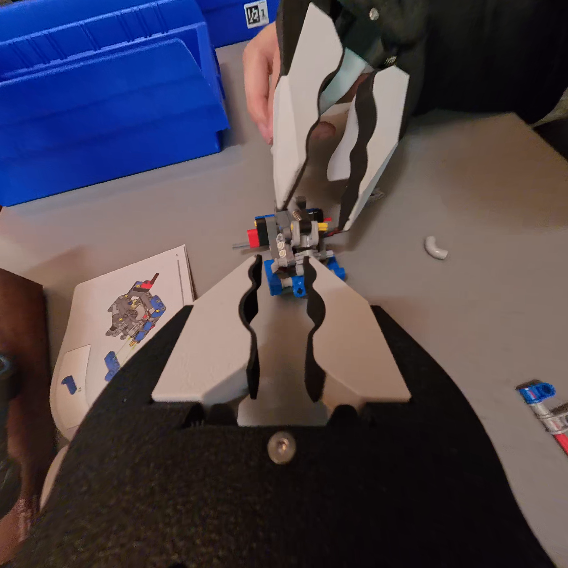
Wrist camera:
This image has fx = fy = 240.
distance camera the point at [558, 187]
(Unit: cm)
roughly 20.4 cm
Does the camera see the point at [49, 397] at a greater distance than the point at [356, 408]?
yes
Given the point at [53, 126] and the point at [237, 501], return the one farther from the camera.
the point at [53, 126]
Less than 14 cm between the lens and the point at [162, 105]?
no
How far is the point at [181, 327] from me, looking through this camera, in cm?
roughly 8.5 cm
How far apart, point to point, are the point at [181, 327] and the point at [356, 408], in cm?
roughly 6.2 cm
